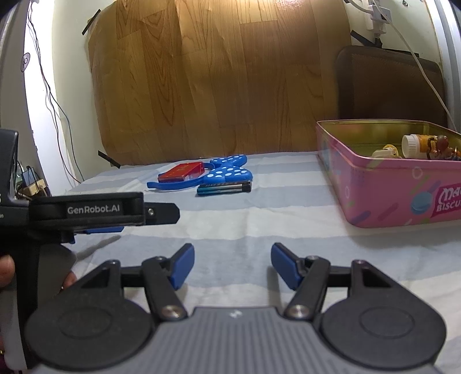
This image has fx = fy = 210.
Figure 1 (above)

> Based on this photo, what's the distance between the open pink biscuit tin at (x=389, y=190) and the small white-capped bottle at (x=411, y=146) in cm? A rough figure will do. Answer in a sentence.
My estimate is 24 centimetres.
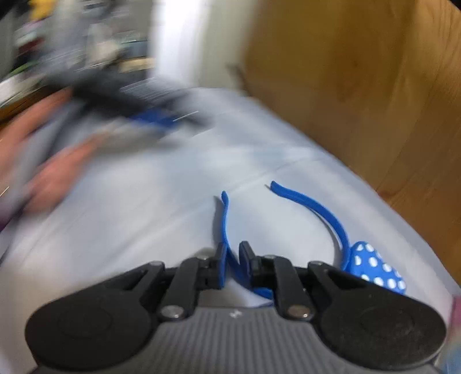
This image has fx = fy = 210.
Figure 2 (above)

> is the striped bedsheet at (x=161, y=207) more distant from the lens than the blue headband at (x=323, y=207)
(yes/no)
no
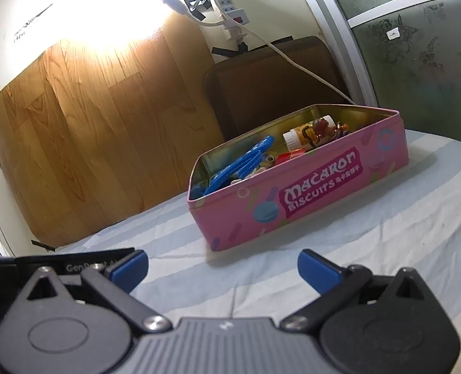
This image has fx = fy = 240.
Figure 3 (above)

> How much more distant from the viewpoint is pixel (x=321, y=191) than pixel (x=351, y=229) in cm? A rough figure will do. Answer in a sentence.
Pixel (x=321, y=191) sits 5 centimetres further back.
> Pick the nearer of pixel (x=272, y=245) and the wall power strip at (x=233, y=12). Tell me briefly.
Pixel (x=272, y=245), by the look of it.
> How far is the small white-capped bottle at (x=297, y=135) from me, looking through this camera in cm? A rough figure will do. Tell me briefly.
About 41 centimetres.
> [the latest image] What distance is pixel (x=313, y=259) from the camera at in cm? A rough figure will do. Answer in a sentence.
I'd say 11 centimetres.
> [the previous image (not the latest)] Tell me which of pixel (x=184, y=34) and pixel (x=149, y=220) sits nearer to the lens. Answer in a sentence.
That would be pixel (x=149, y=220).
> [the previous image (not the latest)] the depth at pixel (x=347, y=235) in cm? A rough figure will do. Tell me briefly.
Looks like 21 centimetres.
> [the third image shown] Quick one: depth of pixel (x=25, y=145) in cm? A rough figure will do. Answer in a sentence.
The camera is 49 centimetres from pixel (x=25, y=145).
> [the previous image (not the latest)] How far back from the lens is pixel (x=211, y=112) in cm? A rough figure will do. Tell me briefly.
Roughly 36 centimetres from the viewpoint.
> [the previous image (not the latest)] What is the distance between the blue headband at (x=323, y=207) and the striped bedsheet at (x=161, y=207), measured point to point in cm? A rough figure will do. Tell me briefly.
Estimated: 16 centimetres.
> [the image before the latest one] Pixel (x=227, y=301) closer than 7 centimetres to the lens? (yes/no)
no
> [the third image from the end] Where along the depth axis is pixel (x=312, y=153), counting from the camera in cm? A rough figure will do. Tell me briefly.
Depth: 42 centimetres.
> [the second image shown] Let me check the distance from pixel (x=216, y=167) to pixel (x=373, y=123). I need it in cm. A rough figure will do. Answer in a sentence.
The distance is about 24 centimetres.
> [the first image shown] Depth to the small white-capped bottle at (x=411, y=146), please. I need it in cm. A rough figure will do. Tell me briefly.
Approximately 28 centimetres.
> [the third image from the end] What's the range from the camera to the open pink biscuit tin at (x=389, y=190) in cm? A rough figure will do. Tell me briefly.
Depth: 15 centimetres.
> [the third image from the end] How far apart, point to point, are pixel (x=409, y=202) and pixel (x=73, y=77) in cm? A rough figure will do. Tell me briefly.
About 90 centimetres apart.
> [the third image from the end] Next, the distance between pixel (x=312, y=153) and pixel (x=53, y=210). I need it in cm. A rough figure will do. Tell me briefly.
Around 44 centimetres.
